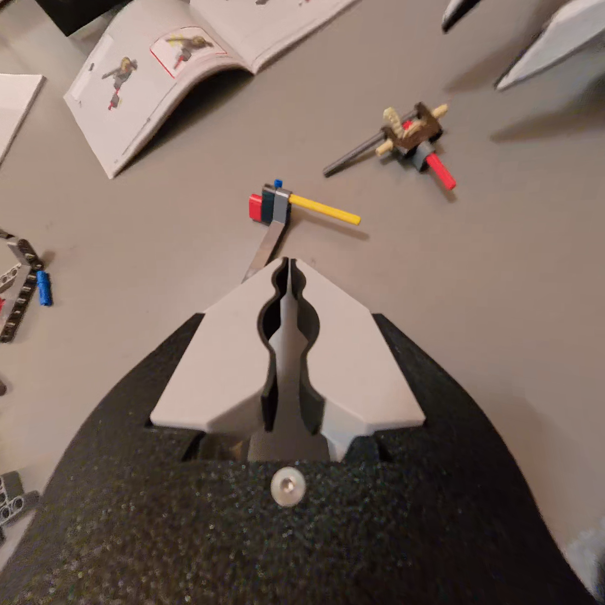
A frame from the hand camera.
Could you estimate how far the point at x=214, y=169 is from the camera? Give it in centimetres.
About 18.4 cm

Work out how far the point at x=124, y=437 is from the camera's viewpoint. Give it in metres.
About 0.061 m

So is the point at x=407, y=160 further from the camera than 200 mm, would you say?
No

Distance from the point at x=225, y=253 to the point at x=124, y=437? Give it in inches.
About 4.9 in

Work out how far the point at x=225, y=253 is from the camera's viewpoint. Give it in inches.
About 6.7 in

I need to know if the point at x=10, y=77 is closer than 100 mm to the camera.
No

